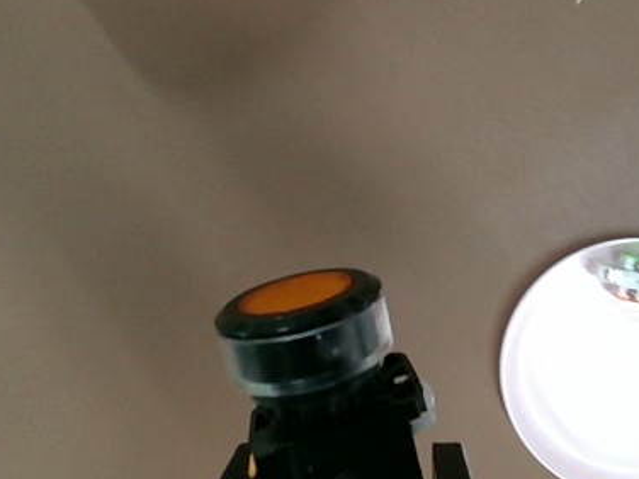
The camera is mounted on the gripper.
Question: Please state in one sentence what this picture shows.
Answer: The picture shows a short, round object with a black rim and an orange top at the black gripper, with part of a white dish to the right on a brownish surface.

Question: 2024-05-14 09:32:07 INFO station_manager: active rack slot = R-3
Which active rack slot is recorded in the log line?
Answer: R-3

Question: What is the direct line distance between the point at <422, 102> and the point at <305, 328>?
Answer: around 0.366 m

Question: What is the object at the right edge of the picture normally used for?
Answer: Holding or serving food

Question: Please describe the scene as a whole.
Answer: A plain, brownish-grey surface with soft shadows fills most of the view. Near the bottom centre, a round object with an orange top, a black rim and a clear-looking side is at a black gripper. At the right edge, a brightly lit white dish is partly out of view, with a small shiny item with green and red markings on it.

